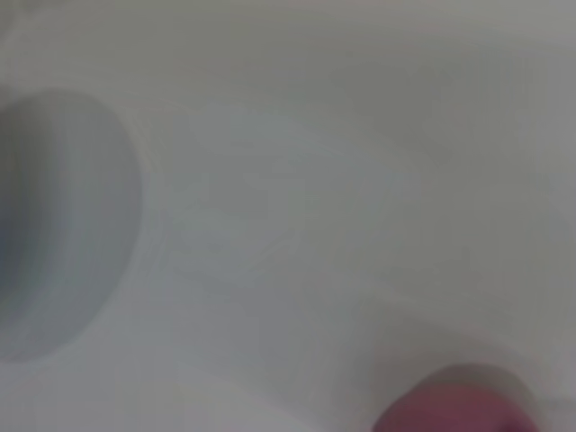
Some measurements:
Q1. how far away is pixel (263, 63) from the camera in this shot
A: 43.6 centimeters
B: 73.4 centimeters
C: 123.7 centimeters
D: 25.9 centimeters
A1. D

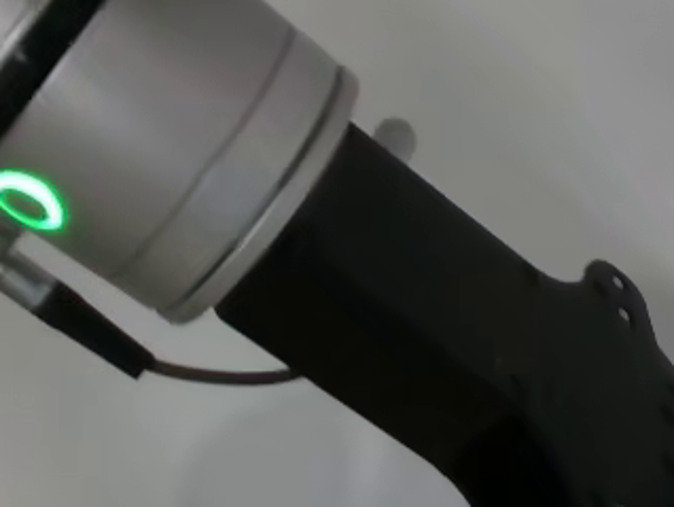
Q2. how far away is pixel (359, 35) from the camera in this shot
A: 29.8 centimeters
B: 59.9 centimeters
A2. B

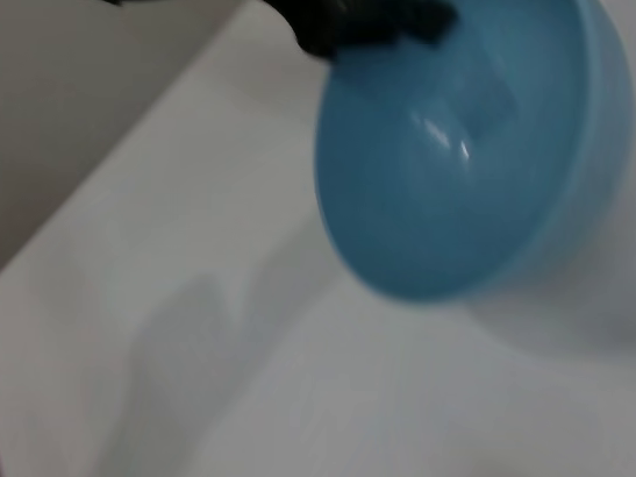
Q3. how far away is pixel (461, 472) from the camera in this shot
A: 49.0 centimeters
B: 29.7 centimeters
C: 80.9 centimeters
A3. B

